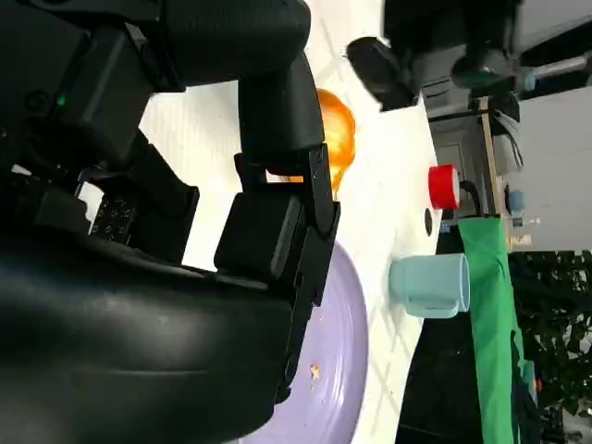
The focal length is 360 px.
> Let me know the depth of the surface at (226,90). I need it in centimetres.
Maybe 26.1 centimetres.
